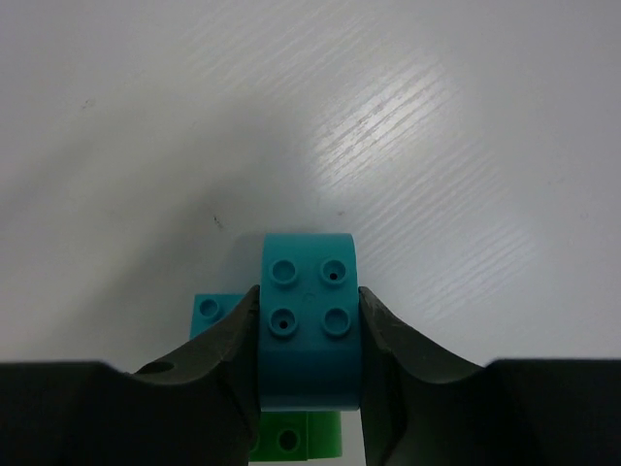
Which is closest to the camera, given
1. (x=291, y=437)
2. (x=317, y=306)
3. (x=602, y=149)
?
(x=317, y=306)

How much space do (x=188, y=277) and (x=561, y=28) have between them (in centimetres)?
22.4

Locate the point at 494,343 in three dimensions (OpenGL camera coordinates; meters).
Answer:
(0.102, -0.060, -0.211)

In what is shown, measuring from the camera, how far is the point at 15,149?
0.176 m

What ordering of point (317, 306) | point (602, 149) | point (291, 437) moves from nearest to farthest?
1. point (317, 306)
2. point (291, 437)
3. point (602, 149)

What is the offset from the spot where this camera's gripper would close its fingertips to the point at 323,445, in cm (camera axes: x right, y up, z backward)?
(0.7, -5.9, -0.1)

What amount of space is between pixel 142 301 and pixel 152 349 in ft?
0.085

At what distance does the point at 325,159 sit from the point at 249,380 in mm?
117

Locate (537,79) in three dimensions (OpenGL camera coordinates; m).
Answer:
(0.114, 0.078, -0.190)

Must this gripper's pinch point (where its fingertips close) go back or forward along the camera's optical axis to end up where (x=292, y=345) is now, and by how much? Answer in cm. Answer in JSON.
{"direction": "back", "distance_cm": 3.5}

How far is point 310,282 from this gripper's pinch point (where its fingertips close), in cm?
2.4

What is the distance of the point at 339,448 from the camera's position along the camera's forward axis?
154 millimetres

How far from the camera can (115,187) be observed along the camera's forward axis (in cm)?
18.2

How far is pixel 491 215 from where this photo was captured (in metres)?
0.198

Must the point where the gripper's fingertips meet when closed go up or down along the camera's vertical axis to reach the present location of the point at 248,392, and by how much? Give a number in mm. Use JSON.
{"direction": "down", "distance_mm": 17}

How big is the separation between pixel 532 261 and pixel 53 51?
25.6cm

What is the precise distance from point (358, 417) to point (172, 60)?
20.1 centimetres

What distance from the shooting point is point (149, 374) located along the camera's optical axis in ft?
0.231

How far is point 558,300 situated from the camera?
0.209m

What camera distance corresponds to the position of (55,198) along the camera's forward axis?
0.181 m

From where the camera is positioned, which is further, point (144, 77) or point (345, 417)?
point (345, 417)

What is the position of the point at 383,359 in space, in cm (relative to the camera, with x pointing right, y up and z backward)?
(1.5, -2.6, -8.1)

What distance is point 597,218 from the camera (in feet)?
0.668

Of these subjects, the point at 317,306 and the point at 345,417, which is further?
the point at 345,417

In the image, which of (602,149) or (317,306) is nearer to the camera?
(317,306)

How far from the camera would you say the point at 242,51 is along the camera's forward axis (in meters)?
0.177

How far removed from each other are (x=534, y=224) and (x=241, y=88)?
0.165 meters
